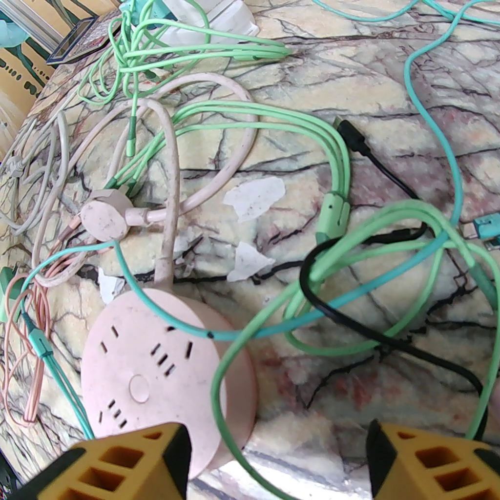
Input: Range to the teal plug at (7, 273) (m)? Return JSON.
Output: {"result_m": 0.253}
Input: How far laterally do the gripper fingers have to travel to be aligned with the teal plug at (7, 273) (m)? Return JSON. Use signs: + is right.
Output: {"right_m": -0.297}
